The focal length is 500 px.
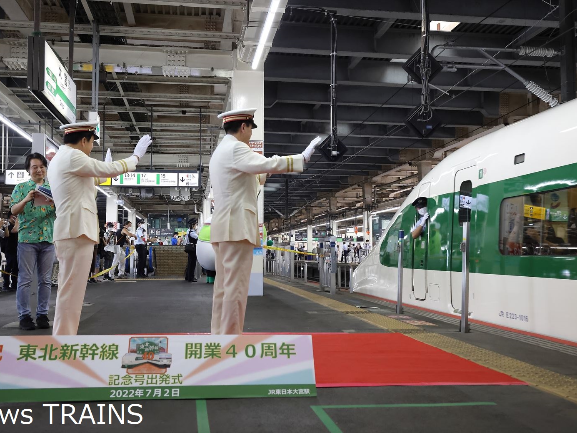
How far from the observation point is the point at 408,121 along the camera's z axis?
949 cm

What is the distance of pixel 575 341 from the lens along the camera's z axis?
4.72 meters

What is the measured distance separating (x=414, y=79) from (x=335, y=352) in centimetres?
611

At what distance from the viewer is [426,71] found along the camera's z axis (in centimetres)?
798

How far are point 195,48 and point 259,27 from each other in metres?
3.26

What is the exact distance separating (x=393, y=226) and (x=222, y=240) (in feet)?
21.3

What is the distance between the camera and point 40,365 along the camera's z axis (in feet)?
8.71

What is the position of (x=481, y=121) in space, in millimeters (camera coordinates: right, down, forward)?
(6764, -3318, 17523)

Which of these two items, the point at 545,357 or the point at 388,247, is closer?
the point at 545,357

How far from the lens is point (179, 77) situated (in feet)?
42.4

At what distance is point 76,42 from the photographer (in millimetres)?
10718

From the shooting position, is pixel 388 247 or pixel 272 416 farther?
pixel 388 247

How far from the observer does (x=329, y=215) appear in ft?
129

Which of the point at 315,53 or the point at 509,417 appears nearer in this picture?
the point at 509,417

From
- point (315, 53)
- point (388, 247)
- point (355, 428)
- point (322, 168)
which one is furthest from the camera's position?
point (322, 168)

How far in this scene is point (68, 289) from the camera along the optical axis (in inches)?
139

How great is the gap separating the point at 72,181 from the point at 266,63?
9601 millimetres

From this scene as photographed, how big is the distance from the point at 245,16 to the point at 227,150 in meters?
5.81

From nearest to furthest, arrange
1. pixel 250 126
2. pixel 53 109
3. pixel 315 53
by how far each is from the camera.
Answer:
pixel 250 126
pixel 53 109
pixel 315 53

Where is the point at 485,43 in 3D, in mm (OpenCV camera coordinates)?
(4532, -3979, 11495)

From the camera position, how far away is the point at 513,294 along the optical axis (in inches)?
221

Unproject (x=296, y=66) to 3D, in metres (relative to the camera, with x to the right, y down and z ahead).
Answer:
(0.20, -3.80, 12.62)

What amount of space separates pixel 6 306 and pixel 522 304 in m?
7.19
